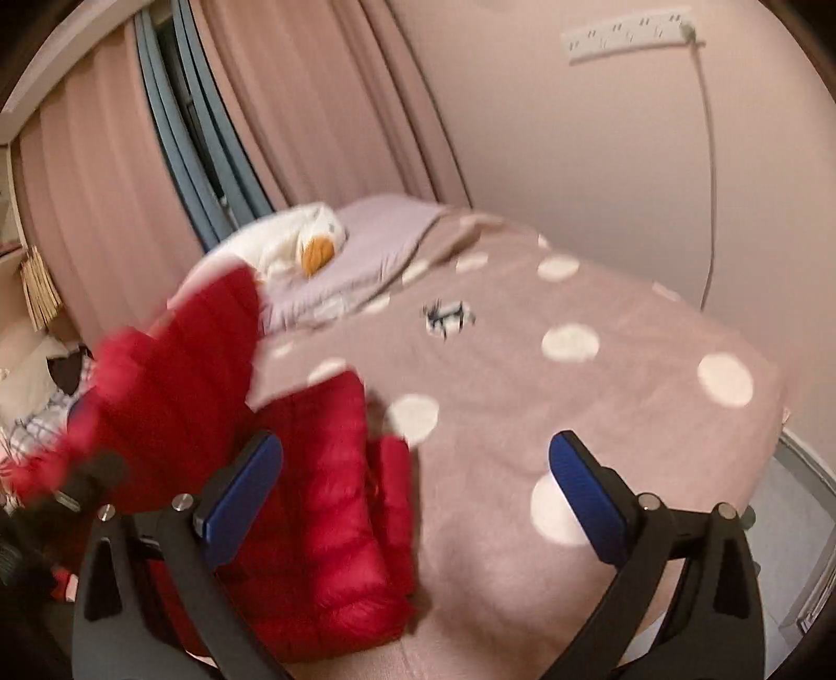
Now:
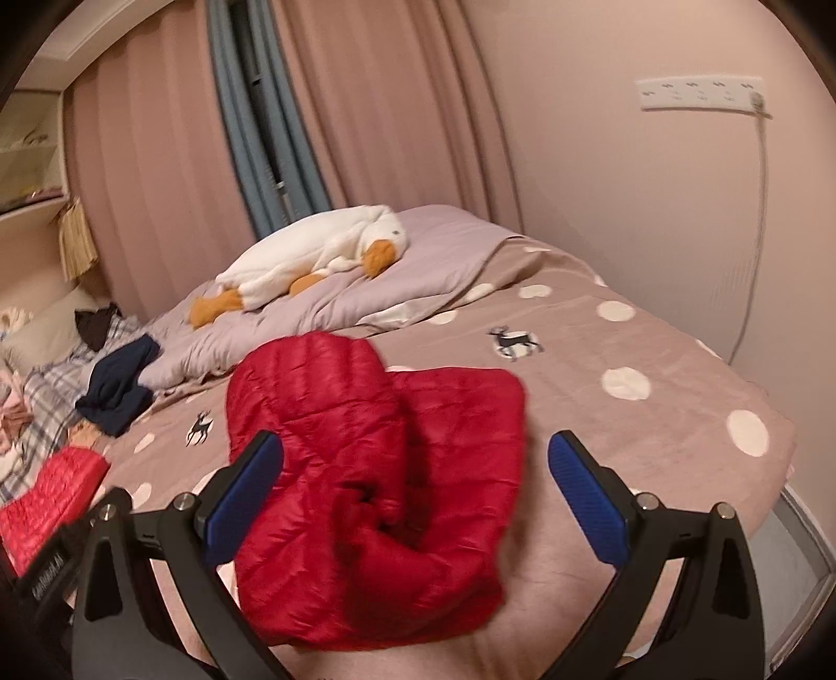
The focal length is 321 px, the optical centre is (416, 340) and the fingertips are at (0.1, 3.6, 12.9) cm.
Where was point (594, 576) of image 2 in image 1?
[570, 570]
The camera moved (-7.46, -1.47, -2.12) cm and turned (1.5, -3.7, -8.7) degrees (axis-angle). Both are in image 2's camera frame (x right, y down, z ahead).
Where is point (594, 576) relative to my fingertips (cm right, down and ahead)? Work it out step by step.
In image 1: (570, 570)
Lens distortion: too large to triangulate
Estimated depth ≈ 17.7 cm
Right of the camera ≈ 14.6 cm
Down from the camera ≈ 19.3 cm
Offset = (right, down, depth) - fingertips = (14.6, 19.3, 17.7) - (0.1, 3.6, 12.9) = (14.5, 15.7, 4.8) cm
Is that point where the fingertips would close? no
